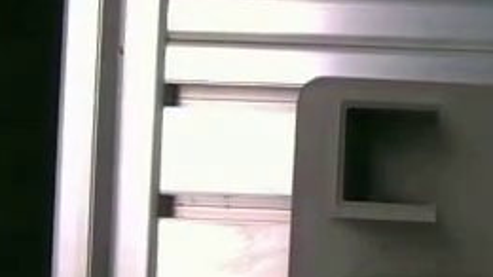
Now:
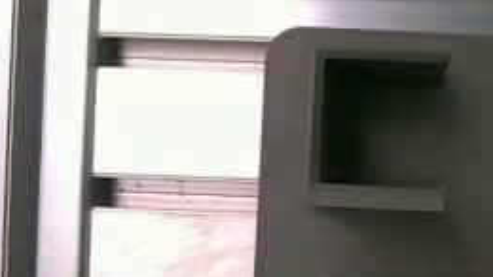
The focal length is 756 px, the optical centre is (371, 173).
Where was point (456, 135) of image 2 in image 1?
[446, 162]
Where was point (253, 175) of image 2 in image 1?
[286, 193]
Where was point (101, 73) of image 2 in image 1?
[166, 112]
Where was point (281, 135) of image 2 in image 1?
[309, 162]
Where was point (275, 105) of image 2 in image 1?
[305, 138]
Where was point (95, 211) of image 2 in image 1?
[161, 222]
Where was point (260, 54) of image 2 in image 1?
[293, 96]
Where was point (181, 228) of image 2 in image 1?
[229, 235]
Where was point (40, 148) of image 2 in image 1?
[117, 172]
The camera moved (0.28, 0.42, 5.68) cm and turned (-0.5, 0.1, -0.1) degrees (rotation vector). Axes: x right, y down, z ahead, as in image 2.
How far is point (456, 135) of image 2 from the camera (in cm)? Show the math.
In image 1: (446, 162)
Lens distortion: small
With the camera's turn undone = (446, 162) rotated by (0.5, -0.1, 0.1) degrees = (445, 156)
Disparity in y = 156 - 135 = 21 px
Pixels from centre = 156 - 173 = -17 px
Depth = (focal length × move down - pixels from centre × move ahead) / disparity = (756 × 0.42 - (-17) × 5.68) / 21 = (317.52 - (-96.56)) / 21 = 414.08 / 21 = 19.7 cm
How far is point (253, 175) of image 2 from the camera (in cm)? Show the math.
In image 1: (286, 193)
Lens distortion: small
With the camera's turn undone = (286, 193) rotated by (0.5, -0.1, 0.1) degrees = (285, 186)
Disparity in x = 285 - 253 = 32 px
Pixels from centre = 285 - 371 = -86 px
Depth = (focal length × move right - pixels from centre × move ahead) / disparity = (756 × 0.28 - (-86) × 5.68) / 32 = (211.68 - (-488.48)) / 32 = 700.16 / 32 = 21.9 cm
